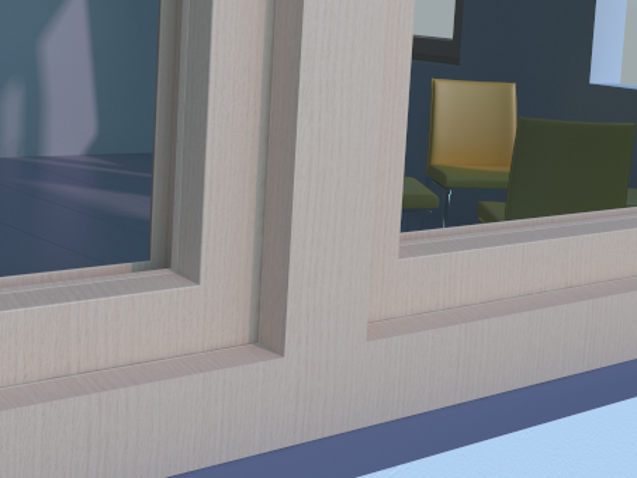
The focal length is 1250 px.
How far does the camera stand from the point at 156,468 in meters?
0.79

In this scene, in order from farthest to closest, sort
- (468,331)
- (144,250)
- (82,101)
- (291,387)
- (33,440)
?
(82,101)
(144,250)
(468,331)
(291,387)
(33,440)

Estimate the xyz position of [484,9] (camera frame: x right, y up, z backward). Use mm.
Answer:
(721, 1005, -5367)

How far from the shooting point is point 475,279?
97 cm

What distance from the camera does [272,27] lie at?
806 millimetres

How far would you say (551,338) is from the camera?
3.29 ft

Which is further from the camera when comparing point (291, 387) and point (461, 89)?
point (461, 89)

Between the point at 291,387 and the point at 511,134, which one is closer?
the point at 291,387

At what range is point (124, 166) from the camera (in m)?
6.84

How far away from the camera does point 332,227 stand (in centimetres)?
84

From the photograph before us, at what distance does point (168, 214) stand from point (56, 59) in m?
6.40

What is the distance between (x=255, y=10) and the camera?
796mm

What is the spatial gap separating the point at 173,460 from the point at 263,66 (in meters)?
0.25

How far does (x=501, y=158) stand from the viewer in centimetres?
487

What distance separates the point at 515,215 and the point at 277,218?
280cm

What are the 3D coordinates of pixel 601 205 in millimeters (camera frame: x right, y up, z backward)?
(816, 93, -3551)

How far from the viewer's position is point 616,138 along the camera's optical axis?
347 cm

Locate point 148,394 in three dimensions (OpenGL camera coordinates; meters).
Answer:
(-0.10, -0.09, -0.77)

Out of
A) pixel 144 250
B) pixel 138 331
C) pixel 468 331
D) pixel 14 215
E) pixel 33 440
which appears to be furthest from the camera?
pixel 14 215

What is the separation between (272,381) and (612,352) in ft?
1.19

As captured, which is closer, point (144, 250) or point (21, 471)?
point (21, 471)

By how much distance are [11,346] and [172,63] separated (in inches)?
8.1

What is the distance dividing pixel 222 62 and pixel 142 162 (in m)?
6.31
